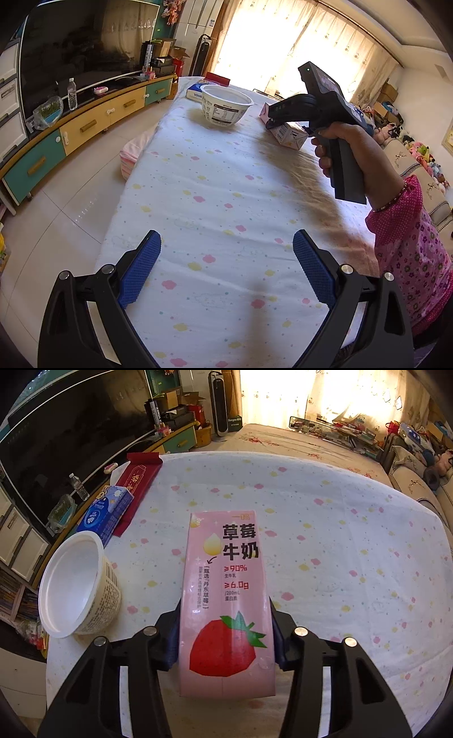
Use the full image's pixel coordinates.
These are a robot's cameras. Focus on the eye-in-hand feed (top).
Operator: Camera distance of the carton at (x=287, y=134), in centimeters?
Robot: Close to 27.2 cm.
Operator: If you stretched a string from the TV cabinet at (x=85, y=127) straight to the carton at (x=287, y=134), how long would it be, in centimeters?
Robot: 137.5 cm or so.
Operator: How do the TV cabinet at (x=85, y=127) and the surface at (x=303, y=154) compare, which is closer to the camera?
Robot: Closer: the surface at (x=303, y=154)
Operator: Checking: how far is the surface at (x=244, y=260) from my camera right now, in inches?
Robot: It's roughly 5.2 in from the lens.
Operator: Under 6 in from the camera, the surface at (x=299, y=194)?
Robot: No
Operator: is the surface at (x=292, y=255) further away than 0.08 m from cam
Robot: Yes
